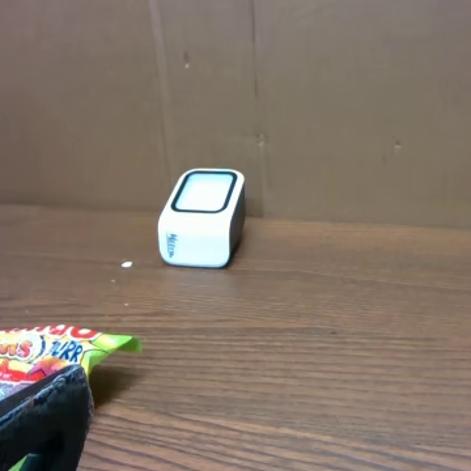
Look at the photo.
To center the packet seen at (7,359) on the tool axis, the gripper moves 212 mm left and 141 mm down.
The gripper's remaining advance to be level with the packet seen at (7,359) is 170 mm.
